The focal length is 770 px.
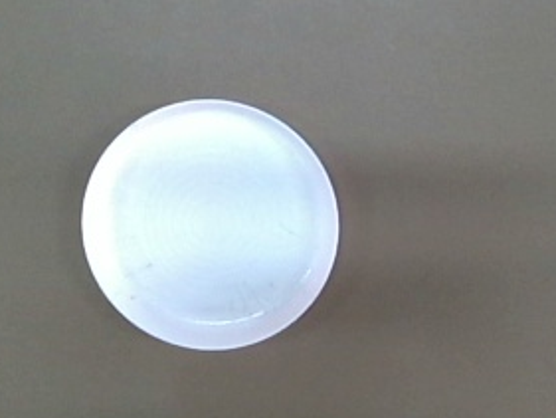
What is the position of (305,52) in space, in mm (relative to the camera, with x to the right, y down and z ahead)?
(20, -112, 548)

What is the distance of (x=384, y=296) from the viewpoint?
0.582m

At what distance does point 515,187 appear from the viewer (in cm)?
56.4

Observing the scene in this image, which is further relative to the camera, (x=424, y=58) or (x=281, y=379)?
(x=281, y=379)

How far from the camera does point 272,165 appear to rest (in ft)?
1.838

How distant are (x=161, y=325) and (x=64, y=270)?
3.34 inches

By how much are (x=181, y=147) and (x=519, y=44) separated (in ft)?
0.837

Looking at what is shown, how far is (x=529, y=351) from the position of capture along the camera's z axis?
0.588m

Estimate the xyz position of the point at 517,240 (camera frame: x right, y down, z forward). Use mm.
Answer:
(180, 24, 572)

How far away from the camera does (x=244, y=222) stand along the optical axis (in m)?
0.569

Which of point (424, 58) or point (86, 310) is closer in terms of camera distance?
point (424, 58)

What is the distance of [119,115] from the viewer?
0.559 m

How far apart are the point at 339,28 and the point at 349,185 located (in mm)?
114

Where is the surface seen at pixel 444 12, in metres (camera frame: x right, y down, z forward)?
(0.119, -0.140, 0.541)

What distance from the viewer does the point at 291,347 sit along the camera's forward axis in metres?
0.591

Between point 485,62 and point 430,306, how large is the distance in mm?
186

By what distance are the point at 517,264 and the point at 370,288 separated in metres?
0.112

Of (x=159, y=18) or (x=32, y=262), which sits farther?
(x=32, y=262)

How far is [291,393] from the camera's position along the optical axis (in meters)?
0.598

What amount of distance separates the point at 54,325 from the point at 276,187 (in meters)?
0.201

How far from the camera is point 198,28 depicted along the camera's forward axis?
1.791 ft
